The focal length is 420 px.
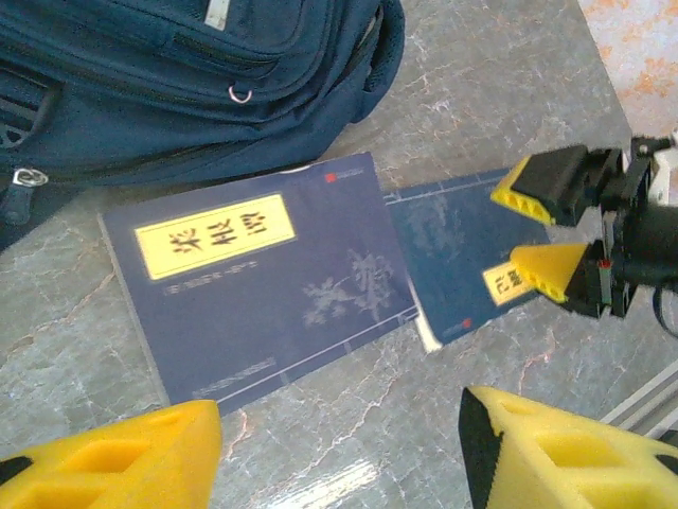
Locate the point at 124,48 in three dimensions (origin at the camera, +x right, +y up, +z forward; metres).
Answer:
(-0.098, 0.097, 0.193)

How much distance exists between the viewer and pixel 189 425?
7.7cm

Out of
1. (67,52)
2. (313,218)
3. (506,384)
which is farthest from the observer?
(506,384)

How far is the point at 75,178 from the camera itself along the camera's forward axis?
0.214 m

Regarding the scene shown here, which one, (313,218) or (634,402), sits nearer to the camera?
(313,218)

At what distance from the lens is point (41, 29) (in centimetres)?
17.5

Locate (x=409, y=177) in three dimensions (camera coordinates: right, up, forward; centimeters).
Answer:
(6.5, 6.7, 35.7)

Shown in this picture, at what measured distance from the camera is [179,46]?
199mm

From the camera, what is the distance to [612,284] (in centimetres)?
28.9

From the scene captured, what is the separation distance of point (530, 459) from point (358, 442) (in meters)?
0.235

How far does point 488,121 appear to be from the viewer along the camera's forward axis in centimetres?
42.8

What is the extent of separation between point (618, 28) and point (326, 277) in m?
0.619

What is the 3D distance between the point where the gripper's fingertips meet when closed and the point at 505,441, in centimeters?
3.7

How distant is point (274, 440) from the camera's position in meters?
0.253

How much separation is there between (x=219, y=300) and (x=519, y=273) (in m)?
0.266

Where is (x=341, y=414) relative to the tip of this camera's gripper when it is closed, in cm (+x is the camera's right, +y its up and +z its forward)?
(0.4, -7.1, 18.3)

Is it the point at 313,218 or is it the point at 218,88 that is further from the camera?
the point at 313,218

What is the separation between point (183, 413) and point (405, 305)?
24.6 centimetres

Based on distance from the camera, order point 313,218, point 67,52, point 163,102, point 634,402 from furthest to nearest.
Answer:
1. point 634,402
2. point 313,218
3. point 163,102
4. point 67,52

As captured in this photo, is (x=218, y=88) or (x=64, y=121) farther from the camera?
(x=218, y=88)

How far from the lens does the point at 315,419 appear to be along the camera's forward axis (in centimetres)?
26.7

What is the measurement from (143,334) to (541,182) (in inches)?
10.63

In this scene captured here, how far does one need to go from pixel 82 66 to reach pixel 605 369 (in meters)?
0.492

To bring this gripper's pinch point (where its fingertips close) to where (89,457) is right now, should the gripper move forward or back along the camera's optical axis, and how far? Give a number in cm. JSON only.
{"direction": "back", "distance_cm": 2.3}

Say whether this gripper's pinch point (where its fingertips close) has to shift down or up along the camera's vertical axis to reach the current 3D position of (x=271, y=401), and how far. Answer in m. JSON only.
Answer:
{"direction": "down", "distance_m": 0.056}

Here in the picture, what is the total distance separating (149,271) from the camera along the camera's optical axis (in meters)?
0.233

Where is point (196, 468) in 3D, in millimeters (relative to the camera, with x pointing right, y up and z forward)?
(-27, -41, 80)
